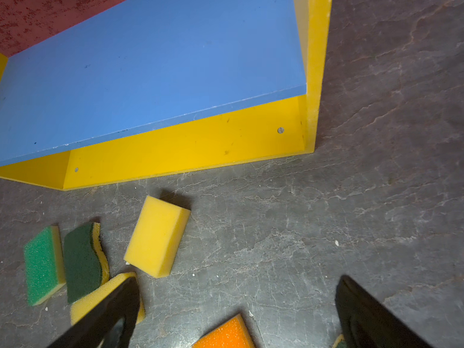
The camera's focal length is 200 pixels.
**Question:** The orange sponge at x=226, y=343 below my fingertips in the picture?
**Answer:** Yes.

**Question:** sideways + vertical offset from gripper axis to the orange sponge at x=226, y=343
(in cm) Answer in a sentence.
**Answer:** Translate 1.0 centimetres to the left and 19.0 centimetres down.

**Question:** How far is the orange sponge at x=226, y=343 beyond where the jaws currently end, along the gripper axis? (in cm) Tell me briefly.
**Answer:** 7.1 centimetres more.

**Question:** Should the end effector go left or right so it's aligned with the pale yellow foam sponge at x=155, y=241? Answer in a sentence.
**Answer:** For the pale yellow foam sponge at x=155, y=241, it's left.

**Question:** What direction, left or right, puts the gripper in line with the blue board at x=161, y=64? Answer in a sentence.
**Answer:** The answer is left.

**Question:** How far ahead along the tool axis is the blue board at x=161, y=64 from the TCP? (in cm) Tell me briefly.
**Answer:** Approximately 19.0 centimetres.

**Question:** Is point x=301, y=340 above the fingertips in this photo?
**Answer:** No.

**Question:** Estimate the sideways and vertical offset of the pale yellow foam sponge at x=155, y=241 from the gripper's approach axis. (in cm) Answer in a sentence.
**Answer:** The in-plane displacement from the gripper axis to the pale yellow foam sponge at x=155, y=241 amounts to 11.9 centimetres to the left and 12.8 centimetres down.

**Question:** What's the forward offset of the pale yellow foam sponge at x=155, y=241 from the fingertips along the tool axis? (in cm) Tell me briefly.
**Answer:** Approx. 16.5 centimetres.

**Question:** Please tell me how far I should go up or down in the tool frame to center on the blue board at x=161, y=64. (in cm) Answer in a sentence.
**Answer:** The up/down offset of the blue board at x=161, y=64 from the tool axis, in gripper coordinates, is 9.1 centimetres up.

